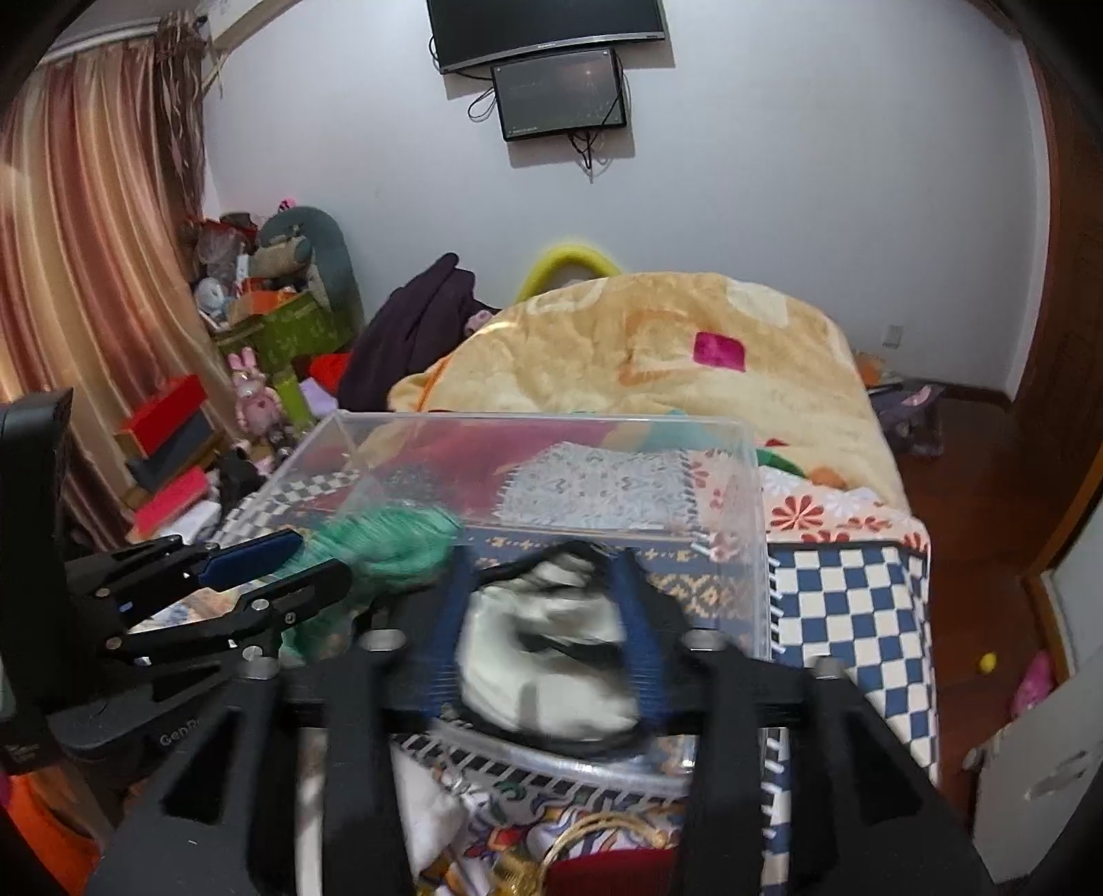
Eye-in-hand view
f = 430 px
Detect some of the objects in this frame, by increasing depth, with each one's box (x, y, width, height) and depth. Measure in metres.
- clear plastic box: [219, 411, 550, 247], 0.221 m
- beige blanket: [389, 273, 518, 238], 0.589 m
- dark purple jacket: [336, 253, 158, 158], 0.817 m
- pink bunny toy: [227, 346, 56, 92], 0.927 m
- green storage box: [214, 292, 138, 85], 1.386 m

